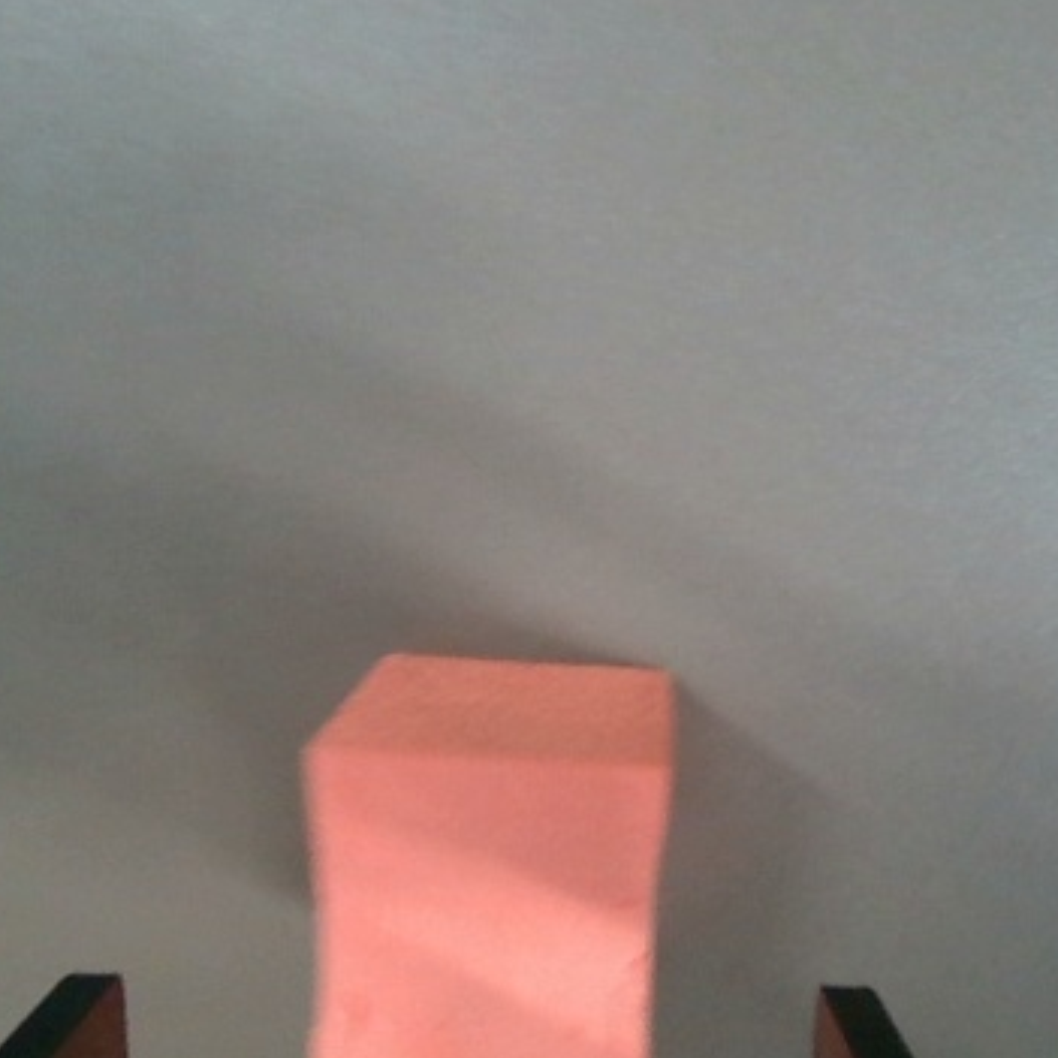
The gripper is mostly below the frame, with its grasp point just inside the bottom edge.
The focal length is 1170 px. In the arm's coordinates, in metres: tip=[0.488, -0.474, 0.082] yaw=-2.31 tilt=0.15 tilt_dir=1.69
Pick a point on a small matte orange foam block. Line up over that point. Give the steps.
Small matte orange foam block: at (486, 794)
Where the gripper would land: (502, 945)
Error right in the picture ≈ -0.002 m
Error up in the picture ≈ 0.027 m
Picture right, in the arm's axes = (cos(yaw), sin(yaw)) = (cos(-2.31), sin(-2.31)) = (-0.674, -0.739)
Picture up, in the arm's axes = (-sin(yaw), cos(yaw)) = (0.739, -0.674)
Move = error right × picture right + error up × picture up = -0.002 × (-0.674, -0.739) + 0.027 × (0.739, -0.674) = (0.021, -0.017) m
Target = tip + move = (0.488, -0.474) + (0.021, -0.017) = (0.509, -0.491) m
Distance to move = √(0.021² + (-0.017)²) = 0.027 m
Lined up already (within 0.02 m)? 0.027 ≥ 0.02, so no
